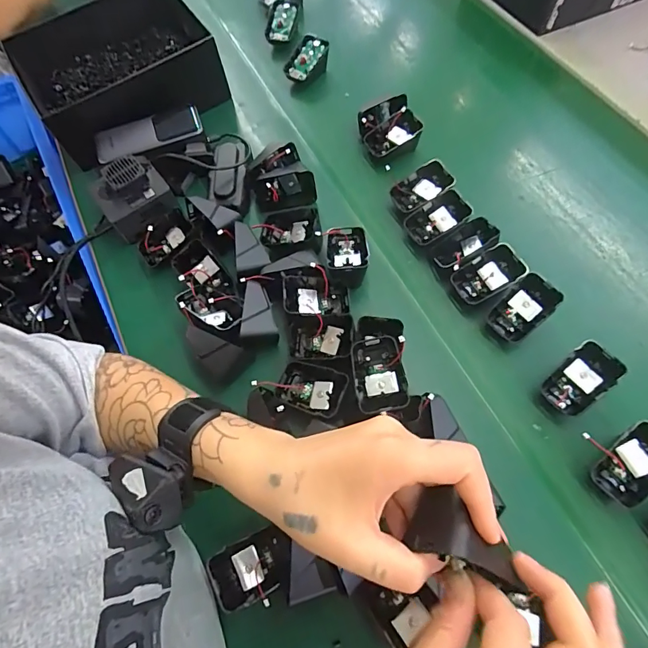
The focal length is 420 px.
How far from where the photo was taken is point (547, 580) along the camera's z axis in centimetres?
21.4

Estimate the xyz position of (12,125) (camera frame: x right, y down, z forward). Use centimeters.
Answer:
(-55.2, -35.1, 75.0)

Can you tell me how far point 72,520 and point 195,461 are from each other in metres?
0.076

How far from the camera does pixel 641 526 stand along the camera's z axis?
365 mm

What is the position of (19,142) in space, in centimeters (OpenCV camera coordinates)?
(-55.7, -33.2, 77.4)

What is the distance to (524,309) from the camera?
436mm

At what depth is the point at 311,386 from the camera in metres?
0.412

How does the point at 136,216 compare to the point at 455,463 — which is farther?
the point at 136,216

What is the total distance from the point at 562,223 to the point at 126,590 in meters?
0.549

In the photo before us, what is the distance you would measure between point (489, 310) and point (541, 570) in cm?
27.3

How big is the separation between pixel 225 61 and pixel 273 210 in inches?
11.16

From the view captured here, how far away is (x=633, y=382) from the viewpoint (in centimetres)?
42.0

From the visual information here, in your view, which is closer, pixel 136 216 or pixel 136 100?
pixel 136 216

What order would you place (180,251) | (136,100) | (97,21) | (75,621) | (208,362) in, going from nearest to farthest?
(75,621) < (208,362) < (180,251) < (136,100) < (97,21)

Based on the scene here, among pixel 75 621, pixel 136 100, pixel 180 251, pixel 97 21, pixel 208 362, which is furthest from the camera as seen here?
pixel 97 21

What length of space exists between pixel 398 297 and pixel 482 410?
0.137 m

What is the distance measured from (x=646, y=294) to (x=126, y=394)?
52.5 cm

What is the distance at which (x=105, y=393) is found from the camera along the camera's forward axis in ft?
1.049

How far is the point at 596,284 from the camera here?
0.468 meters

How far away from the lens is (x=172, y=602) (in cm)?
28.9

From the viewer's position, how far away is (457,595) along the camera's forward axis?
0.219 meters

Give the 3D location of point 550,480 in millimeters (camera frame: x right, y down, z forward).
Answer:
(203, 140, 380)
